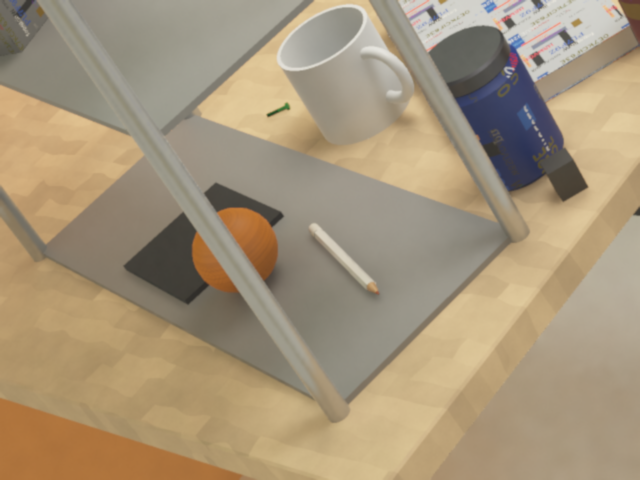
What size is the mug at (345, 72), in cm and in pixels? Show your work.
Physical size ≈ 11.7 cm
Edges: (311, 17), (382, 130)
Size in the image = √((382 − 311)² + (130 − 17)²) = 133 px
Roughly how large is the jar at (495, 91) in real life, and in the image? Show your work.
Physical size ≈ 12.4 cm
Edges: (460, 30), (543, 175)
Size in the image = √((543 − 460)² + (175 − 30)²) = 167 px
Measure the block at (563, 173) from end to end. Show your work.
Physical size ≈ 3.3 cm
Edges: (553, 155), (575, 194)
Size in the image = √((575 − 553)² + (194 − 155)²) = 45 px
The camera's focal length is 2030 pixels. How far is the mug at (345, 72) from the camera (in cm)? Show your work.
Distance = focal length × physical size / size in the image = 2030 × 11.7 / 133 = 178.6 cm
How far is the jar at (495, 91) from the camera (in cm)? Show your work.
Distance = focal length × physical size / size in the image = 2030 × 12.4 / 167 = 150.7 cm
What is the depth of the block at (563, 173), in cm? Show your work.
Distance = focal length × physical size / size in the image = 2030 × 3.3 / 45 = 148.9 cm
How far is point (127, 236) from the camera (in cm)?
174.2
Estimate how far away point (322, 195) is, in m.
1.638
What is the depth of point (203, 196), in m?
1.311
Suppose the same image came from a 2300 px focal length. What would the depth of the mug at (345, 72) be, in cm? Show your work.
Distance = focal length × physical size / size in the image = 2300 × 11.7 / 133 = 202.3 cm
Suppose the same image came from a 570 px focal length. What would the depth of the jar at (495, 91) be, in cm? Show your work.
Distance = focal length × physical size / size in the image = 570 × 12.4 / 167 = 42.3 cm
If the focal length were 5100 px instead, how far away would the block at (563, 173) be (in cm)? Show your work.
Distance = focal length × physical size / size in the image = 5100 × 3.3 / 45 = 374.0 cm
